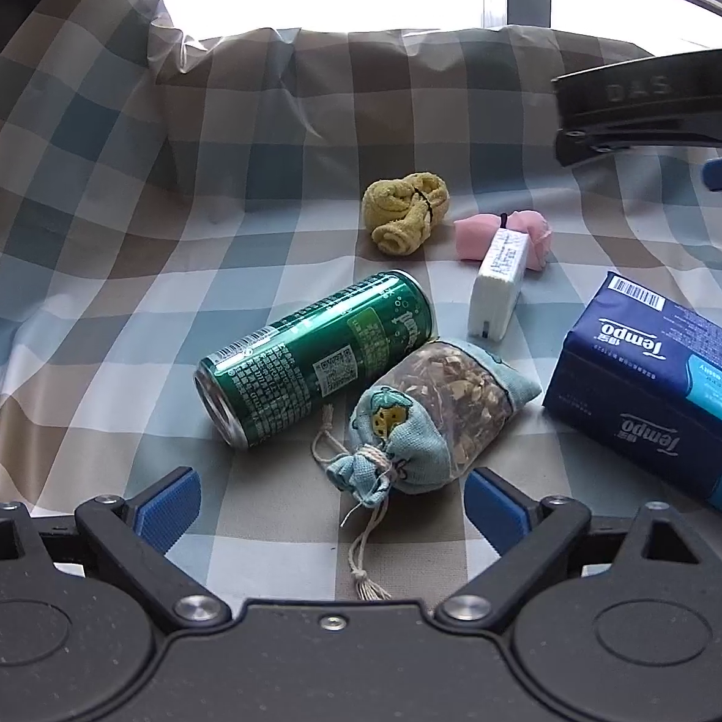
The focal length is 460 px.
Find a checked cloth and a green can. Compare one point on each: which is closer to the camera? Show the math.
Checked cloth: at (86, 275), depth ≈ 42.4 cm
Green can: at (316, 360), depth ≈ 24.8 cm
Depths: 24.8 < 42.4
Closer: green can
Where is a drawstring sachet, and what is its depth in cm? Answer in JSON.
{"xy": [429, 421], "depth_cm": 21.1}
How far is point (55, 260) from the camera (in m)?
0.41
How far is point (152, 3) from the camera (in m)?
0.38
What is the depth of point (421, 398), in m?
0.22
